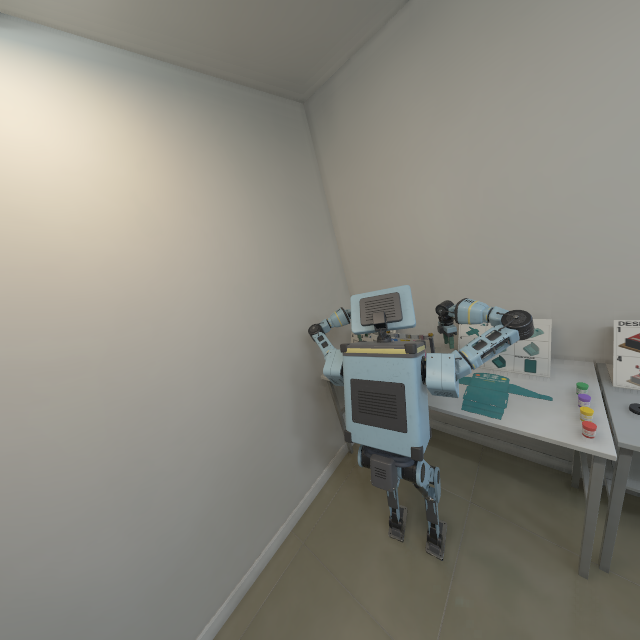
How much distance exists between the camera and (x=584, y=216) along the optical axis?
101.3 centimetres

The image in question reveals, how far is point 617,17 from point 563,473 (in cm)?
223.9

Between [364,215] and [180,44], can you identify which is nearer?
[180,44]

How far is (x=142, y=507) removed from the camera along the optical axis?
101.1cm

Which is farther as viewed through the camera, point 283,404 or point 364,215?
point 364,215

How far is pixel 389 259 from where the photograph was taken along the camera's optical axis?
66.26 inches

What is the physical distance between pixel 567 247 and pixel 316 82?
172.1 cm

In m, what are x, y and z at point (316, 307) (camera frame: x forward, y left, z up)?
(1.764, 0.027, 0.097)

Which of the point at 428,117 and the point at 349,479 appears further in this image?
the point at 349,479

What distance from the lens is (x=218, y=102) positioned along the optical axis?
1208mm

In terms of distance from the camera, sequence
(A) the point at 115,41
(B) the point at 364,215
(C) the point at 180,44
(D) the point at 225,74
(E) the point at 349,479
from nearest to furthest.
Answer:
1. (A) the point at 115,41
2. (C) the point at 180,44
3. (D) the point at 225,74
4. (B) the point at 364,215
5. (E) the point at 349,479

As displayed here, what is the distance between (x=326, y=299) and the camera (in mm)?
1844

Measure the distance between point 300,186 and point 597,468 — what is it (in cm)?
207.9

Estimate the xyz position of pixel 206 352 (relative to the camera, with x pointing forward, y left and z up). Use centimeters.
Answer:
(119.1, 59.5, -17.0)

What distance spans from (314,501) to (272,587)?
50.3cm

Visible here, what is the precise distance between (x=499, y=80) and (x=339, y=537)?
8.640 ft

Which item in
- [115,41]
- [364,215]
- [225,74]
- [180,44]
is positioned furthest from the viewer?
[364,215]

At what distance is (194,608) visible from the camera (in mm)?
1175

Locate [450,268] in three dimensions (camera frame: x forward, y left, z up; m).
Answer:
(1.445, -0.830, 0.328)

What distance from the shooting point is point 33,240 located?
780mm

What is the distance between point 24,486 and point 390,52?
8.089ft

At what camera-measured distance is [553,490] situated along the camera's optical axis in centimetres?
141.9

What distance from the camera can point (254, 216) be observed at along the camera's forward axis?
1371 mm
